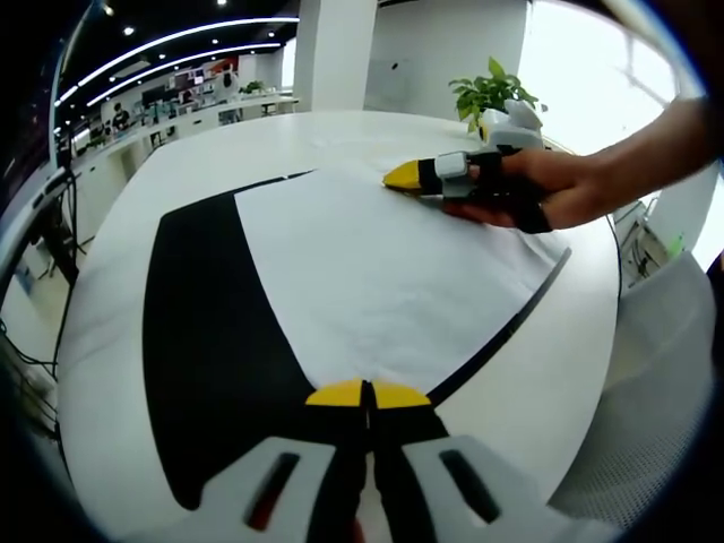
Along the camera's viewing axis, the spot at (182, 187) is 28.4 centimetres out.
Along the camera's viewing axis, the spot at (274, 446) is 5.6 centimetres out.
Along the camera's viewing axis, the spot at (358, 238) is 20.8 centimetres out.
